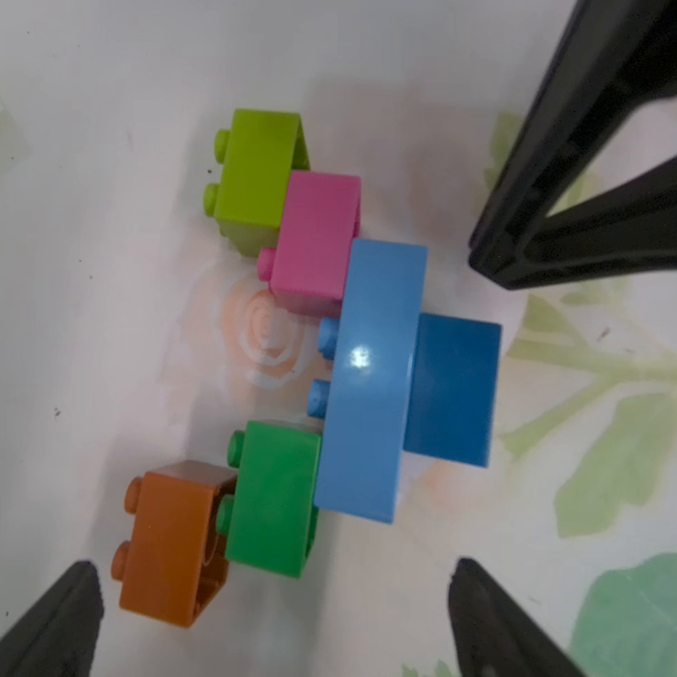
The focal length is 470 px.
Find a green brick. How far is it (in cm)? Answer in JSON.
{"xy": [267, 515], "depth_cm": 12.1}
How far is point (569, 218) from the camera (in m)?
0.113
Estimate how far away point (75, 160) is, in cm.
18.4
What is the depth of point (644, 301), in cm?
14.0
